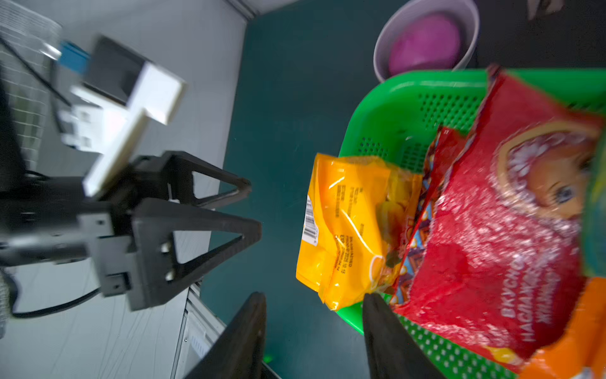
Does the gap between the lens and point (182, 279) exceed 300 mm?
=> Nope
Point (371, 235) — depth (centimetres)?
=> Estimated at 18.6 cm.
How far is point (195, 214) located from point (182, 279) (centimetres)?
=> Around 4.0 cm, point to point.
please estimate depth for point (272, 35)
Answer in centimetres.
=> Looks like 52.2 cm.
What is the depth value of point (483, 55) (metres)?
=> 0.265 m or so.
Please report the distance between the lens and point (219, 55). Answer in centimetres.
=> Maybe 55.3 cm.
